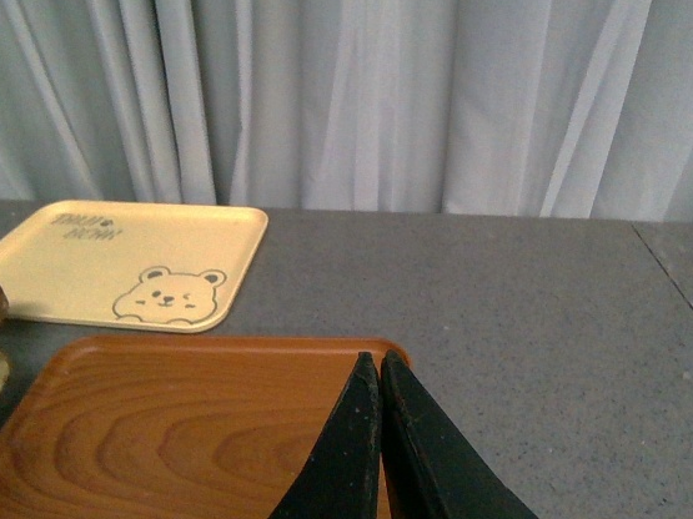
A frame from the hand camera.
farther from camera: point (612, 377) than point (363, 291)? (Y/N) N.
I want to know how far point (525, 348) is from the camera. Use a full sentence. The z-distance from the camera to point (525, 348) is 0.451 metres.
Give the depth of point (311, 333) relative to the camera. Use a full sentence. Point (311, 333) sits 0.465 metres from the camera.
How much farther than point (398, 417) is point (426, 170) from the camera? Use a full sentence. Along the optical axis, point (426, 170) lies beyond point (398, 417) by 0.566 metres.
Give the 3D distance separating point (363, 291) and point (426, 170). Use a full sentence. The 3D distance between point (363, 291) and point (426, 170) comes to 0.213 metres.
